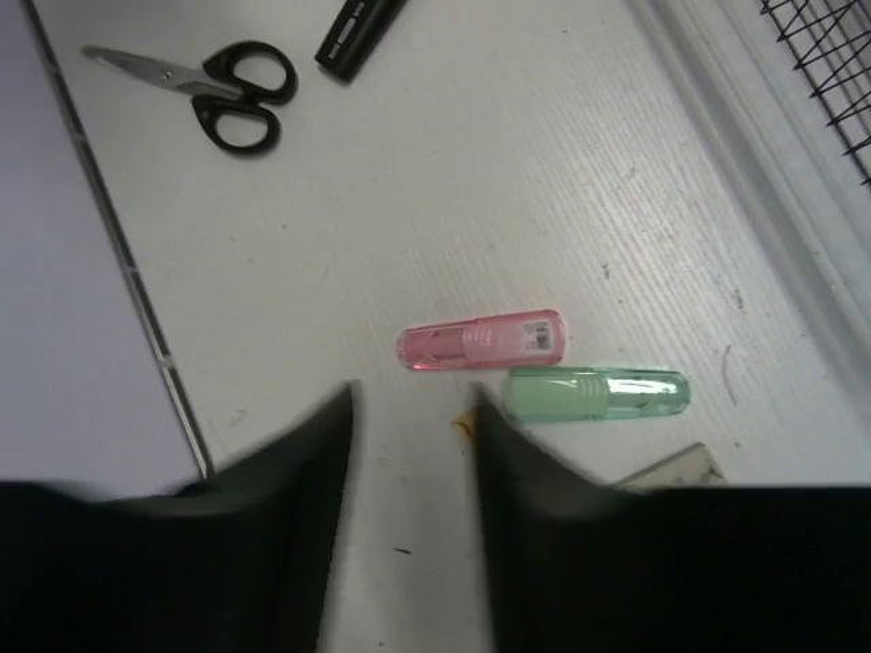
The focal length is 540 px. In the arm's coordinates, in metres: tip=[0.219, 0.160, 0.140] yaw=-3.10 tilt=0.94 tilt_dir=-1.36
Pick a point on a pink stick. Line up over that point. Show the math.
Pink stick: at (479, 340)
Where the gripper would land: (481, 375)
Offset right in the image: about 0.000 m
Offset up in the image: about 0.018 m
Image right, in the arm's axes = (cos(yaw), sin(yaw)) = (cos(-3.10), sin(-3.10)) = (-0.999, -0.042)
Image up, in the arm's axes = (-sin(yaw), cos(yaw)) = (0.042, -0.999)
Move = offset right * image right + offset up * image up = 0.000 * (-0.999, -0.042) + 0.018 * (0.042, -0.999) = (0.001, -0.018) m
New position = tip + move = (0.219, 0.160) + (0.001, -0.018) = (0.220, 0.142) m
Length of the move = sqrt(0.001^2 + (-0.018)^2) = 0.018 m
Lined up to begin with (within 0.02 m)? 0.018 < 0.02, so yes
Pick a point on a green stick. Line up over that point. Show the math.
Green stick: at (596, 393)
Where the gripper would land: (481, 375)
Offset right in the image: about 0.056 m
Offset up in the image: about -0.007 m
Image right, in the arm's axes = (cos(yaw), sin(yaw)) = (cos(-3.10), sin(-3.10)) = (-0.999, -0.042)
Image up, in the arm's axes = (-sin(yaw), cos(yaw)) = (0.042, -0.999)
Move = offset right * image right + offset up * image up = 0.056 * (-0.999, -0.042) + (-0.007) * (0.042, -0.999) = (-0.056, 0.005) m
New position = tip + move = (0.219, 0.160) + (-0.056, 0.005) = (0.163, 0.165) m
Length of the move = sqrt((-0.056)^2 + 0.005^2) = 0.056 m
Lined up to begin with (within 0.02 m)? 0.056 >= 0.02, so no
